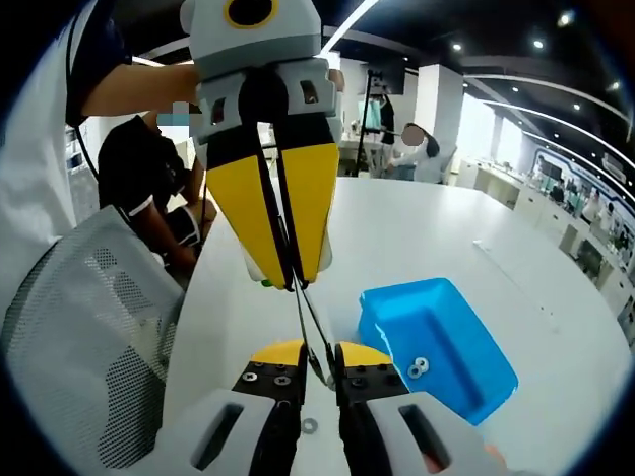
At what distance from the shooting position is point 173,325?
0.218 metres

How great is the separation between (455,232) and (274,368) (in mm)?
510

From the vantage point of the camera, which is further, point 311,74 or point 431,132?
point 431,132

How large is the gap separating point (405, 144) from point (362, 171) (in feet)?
2.063

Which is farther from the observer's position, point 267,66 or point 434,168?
point 434,168

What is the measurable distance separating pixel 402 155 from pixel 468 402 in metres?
2.360

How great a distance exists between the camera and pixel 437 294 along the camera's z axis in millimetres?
230

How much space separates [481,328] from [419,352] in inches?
2.94

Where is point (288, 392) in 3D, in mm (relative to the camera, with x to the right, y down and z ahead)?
(-11, 53, 60)

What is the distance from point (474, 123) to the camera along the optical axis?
3.293 m

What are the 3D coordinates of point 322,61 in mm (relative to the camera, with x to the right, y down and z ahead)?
(2, -109, 99)

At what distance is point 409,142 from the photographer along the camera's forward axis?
204.9 centimetres

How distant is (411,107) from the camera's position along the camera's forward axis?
3481 millimetres

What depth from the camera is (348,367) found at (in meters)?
0.078

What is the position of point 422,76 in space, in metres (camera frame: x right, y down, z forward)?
(2.042, -3.246, 2.995)

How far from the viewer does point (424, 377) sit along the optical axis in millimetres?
166

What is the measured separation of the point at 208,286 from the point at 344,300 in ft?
0.610

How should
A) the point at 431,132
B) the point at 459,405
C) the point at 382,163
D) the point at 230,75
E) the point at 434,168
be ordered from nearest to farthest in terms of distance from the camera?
the point at 230,75 < the point at 459,405 < the point at 434,168 < the point at 382,163 < the point at 431,132

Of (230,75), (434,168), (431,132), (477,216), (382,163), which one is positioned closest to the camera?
(230,75)

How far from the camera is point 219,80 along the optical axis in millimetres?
92

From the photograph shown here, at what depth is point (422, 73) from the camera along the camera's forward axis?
9.715 ft

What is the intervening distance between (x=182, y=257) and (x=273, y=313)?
657 millimetres

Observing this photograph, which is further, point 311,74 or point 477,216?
point 477,216
